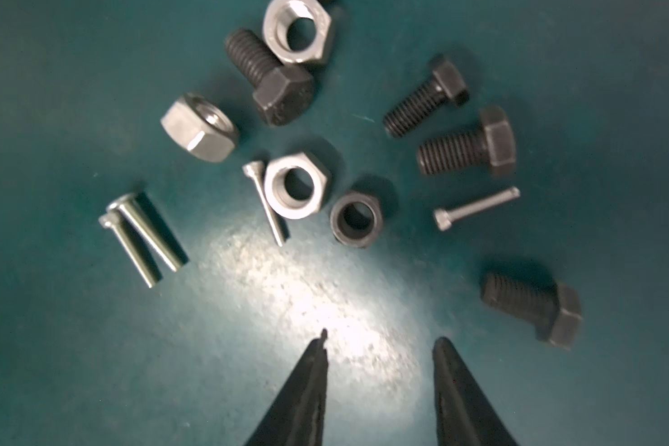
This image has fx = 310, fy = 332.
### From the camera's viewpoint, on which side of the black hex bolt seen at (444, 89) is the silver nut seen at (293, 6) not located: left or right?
right

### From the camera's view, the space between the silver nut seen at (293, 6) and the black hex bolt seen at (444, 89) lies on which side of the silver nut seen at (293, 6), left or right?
right

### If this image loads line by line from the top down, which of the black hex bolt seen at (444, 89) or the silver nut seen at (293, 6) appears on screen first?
the silver nut

